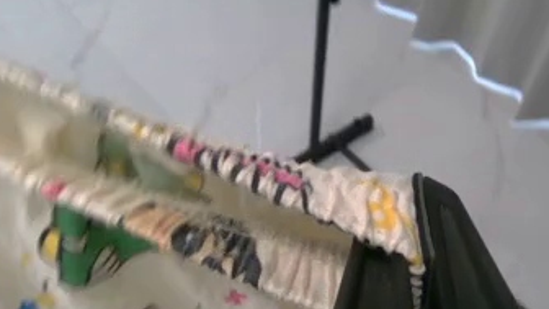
Q: Estimate the true distance between the spot at <324, 36> and the spot at <548, 167>.
A: 2.4 feet
Q: Depth of the spot at <324, 36> from the viewer?
A: 3.4 feet
Q: Which sits further from the lens, the spot at <546, 175> or the spot at <389, 35>?
A: the spot at <389, 35>
Q: Quick one: depth of the spot at <486, 187>?
A: 4.2 feet
